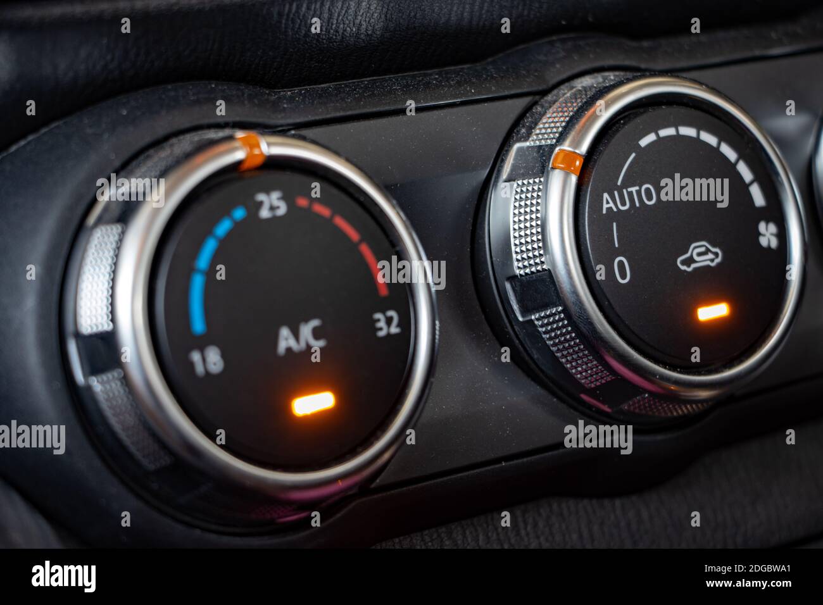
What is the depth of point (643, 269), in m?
0.17
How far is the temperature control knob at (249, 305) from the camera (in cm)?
15.0
